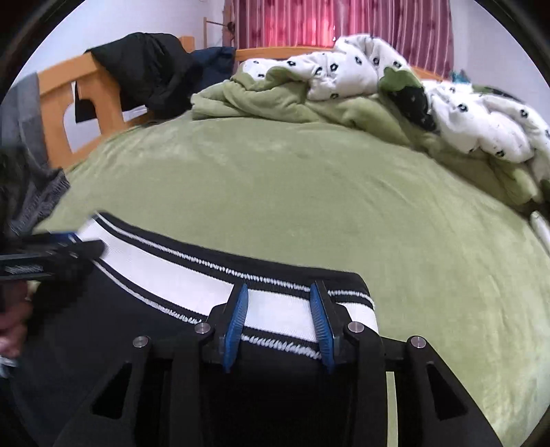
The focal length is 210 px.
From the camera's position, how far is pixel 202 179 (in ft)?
0.99

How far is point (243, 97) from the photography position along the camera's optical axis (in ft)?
1.73

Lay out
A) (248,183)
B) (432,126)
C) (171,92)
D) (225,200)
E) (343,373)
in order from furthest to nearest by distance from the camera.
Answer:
1. (171,92)
2. (432,126)
3. (248,183)
4. (225,200)
5. (343,373)

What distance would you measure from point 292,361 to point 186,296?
3.38 inches

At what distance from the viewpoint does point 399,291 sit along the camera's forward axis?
167mm

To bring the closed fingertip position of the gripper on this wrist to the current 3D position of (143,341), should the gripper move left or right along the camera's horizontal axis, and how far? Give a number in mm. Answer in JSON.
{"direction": "left", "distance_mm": 55}

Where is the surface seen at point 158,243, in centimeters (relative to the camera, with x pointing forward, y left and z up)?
(16.4, 10.5, -0.8)

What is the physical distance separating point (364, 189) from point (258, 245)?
17.9cm

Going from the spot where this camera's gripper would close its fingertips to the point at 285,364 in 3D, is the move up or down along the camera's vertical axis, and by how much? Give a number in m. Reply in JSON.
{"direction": "down", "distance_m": 0.027}

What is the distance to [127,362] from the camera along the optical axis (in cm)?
5.1

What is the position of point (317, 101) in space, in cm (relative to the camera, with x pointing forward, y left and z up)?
(49.7, -10.6, 36.7)

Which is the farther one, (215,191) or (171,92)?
(171,92)

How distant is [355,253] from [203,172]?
0.858ft

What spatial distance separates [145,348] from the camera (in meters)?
0.06

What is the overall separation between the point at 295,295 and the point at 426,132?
533 millimetres

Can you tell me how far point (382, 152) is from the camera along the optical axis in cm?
39.2

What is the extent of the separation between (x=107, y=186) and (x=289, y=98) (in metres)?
0.50

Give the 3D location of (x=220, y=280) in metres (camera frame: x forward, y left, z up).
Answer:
(0.139, 0.040, -0.031)

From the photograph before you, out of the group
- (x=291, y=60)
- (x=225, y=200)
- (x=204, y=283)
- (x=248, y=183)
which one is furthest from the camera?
(x=291, y=60)

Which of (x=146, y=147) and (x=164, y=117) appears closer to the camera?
(x=146, y=147)

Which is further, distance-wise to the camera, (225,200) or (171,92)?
(171,92)

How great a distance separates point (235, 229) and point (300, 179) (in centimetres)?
13.0

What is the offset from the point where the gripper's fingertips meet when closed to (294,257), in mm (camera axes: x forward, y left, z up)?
(67, -13, 15)

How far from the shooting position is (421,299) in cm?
15.8

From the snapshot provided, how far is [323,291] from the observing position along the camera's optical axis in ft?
0.36

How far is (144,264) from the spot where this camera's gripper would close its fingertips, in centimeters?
11.6

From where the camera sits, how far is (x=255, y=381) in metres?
0.08
